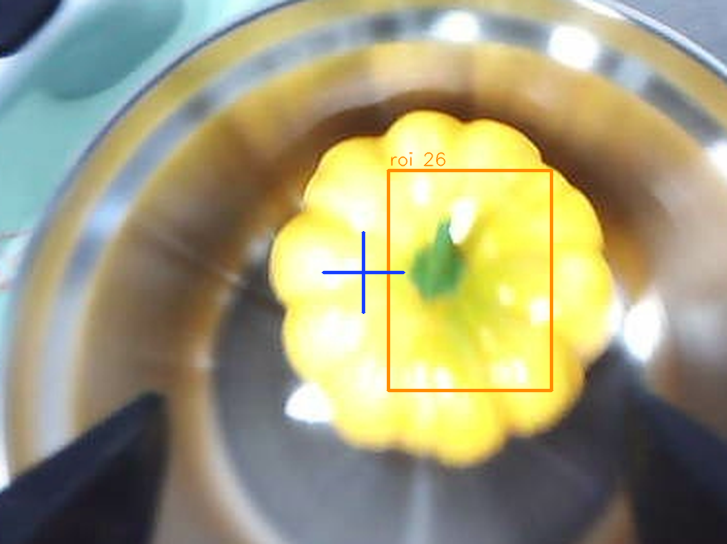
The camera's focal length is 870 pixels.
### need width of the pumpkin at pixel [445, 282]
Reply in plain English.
Around 7.4 cm across.

